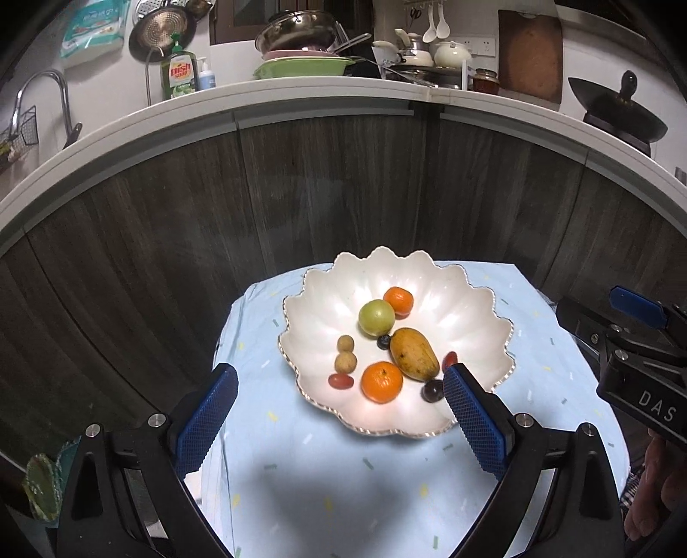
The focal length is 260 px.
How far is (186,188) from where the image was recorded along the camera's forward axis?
0.325 meters

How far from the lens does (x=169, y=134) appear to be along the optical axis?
0.264 m

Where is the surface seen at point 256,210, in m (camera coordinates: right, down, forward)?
(-0.143, -0.140, 0.422)

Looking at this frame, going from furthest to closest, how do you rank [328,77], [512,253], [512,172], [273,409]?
1. [512,253]
2. [512,172]
3. [328,77]
4. [273,409]

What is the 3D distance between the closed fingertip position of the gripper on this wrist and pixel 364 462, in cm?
17.7

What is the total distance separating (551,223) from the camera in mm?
380

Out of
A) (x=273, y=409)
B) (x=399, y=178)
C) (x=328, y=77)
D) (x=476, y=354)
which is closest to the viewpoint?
(x=273, y=409)

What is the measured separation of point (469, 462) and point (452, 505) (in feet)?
0.177

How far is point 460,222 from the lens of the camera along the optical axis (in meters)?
0.580

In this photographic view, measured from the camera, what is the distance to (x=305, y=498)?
0.657 feet

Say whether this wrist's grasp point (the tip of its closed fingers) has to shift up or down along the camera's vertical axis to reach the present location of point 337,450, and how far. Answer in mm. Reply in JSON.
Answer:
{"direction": "down", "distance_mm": 133}

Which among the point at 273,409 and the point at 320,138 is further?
the point at 320,138

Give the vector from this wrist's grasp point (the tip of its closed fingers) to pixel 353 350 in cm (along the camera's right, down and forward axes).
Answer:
(1.7, 4.1, 20.4)

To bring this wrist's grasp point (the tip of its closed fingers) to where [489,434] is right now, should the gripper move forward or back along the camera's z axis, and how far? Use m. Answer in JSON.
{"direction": "back", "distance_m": 0.064}

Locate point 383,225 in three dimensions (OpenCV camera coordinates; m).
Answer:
(0.104, -0.161, 0.629)

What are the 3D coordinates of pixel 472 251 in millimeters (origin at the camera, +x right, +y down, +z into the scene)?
(321, -99, 586)

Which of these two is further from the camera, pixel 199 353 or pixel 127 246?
pixel 199 353

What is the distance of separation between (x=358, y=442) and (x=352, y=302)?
0.649 feet

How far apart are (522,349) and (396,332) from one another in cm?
20.6

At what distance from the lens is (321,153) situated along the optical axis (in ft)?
1.409

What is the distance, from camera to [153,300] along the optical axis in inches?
14.90

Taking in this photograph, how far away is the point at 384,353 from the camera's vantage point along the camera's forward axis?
0.330m

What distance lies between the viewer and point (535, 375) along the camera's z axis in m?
0.285

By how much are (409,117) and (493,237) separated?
33.1cm

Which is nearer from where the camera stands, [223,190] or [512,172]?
[223,190]

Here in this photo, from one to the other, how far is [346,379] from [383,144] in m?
0.464

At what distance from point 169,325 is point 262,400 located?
0.279 meters
